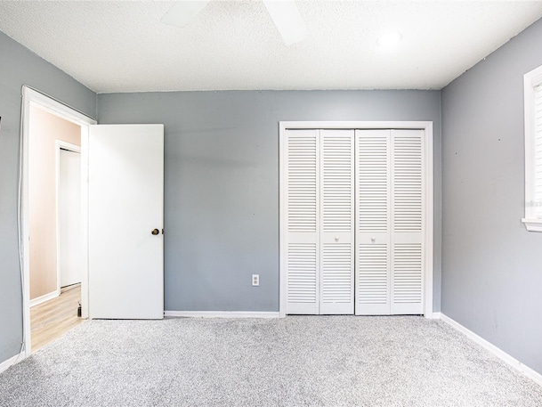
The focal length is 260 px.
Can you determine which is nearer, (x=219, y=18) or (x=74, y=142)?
(x=219, y=18)

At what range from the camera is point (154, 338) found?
88.1 inches

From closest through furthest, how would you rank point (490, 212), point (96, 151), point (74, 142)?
1. point (490, 212)
2. point (96, 151)
3. point (74, 142)

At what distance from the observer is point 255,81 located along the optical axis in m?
2.55

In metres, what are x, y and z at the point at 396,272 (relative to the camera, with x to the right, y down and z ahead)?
(1.29, 0.71, 2.72)

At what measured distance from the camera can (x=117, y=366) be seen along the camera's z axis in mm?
1856

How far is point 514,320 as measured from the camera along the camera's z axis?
1880 mm

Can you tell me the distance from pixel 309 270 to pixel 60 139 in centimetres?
355

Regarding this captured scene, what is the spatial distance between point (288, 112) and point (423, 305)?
2412 mm

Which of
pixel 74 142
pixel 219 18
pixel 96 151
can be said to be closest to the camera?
pixel 219 18

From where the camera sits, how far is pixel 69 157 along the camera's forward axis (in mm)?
3676

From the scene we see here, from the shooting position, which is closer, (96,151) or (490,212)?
(490,212)

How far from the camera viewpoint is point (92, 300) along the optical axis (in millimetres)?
2635

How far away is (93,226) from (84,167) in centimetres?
61

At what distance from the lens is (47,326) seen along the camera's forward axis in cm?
250

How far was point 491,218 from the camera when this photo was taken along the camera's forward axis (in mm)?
2080

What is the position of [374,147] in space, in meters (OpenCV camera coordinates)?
(1.06, -0.58, 2.71)

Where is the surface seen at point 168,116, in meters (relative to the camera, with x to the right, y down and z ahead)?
(-1.07, -0.91, 2.75)

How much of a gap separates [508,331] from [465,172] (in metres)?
1.29

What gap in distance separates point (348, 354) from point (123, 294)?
85.6 inches

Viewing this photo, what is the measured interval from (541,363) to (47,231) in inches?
191

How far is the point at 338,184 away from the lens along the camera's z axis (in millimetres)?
2719
